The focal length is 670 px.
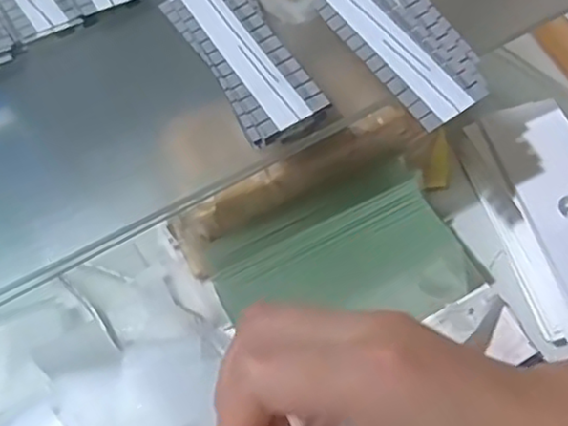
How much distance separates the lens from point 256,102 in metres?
0.36

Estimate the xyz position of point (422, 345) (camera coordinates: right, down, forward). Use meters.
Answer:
(0.046, 0.044, 0.221)

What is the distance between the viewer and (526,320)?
40.5 centimetres

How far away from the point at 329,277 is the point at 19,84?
225mm

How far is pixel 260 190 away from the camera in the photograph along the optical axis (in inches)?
15.35

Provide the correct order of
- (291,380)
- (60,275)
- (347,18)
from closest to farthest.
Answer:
(291,380) < (347,18) < (60,275)

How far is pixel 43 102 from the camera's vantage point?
1.396ft

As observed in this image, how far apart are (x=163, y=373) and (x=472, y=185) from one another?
0.779ft

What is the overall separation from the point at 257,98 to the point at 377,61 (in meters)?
0.07

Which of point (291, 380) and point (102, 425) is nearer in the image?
point (291, 380)

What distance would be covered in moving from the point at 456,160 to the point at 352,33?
12.8 cm

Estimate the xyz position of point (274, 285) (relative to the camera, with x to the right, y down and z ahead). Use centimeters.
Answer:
(-0.5, 4.4, 40.6)

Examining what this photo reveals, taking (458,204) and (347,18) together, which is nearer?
(347,18)

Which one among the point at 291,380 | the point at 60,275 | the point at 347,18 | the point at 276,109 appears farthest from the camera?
the point at 60,275

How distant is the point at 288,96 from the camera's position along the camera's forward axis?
36.2 centimetres

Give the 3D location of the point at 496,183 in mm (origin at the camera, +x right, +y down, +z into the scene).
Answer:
(137, -19, 423)

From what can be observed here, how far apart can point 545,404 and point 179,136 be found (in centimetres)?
25.5

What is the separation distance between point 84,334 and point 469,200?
0.869 feet

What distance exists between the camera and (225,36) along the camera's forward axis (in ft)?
1.28

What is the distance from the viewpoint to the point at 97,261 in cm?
45.0

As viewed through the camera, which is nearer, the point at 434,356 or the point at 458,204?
the point at 434,356

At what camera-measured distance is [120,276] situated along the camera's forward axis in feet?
1.44

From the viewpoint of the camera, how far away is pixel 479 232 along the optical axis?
439mm
